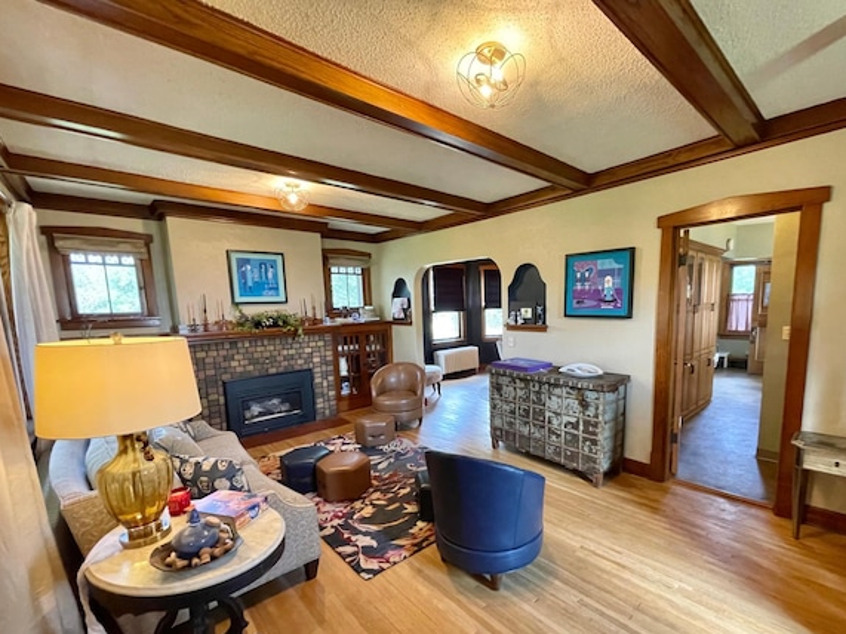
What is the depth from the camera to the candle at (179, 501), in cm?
177.9
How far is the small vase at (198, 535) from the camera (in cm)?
141.0
